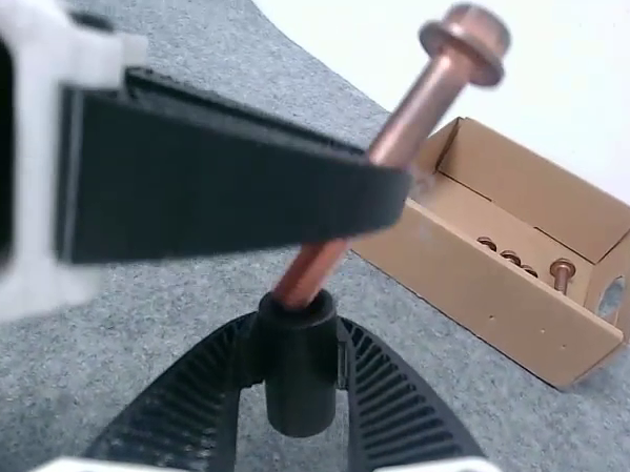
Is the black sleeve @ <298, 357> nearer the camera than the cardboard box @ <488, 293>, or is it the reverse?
black sleeve
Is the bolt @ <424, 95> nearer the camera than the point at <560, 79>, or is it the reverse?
bolt @ <424, 95>
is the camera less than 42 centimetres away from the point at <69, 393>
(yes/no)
Yes.
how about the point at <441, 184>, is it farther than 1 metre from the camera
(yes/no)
No.
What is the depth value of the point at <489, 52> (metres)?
0.096
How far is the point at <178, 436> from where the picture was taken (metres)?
0.084
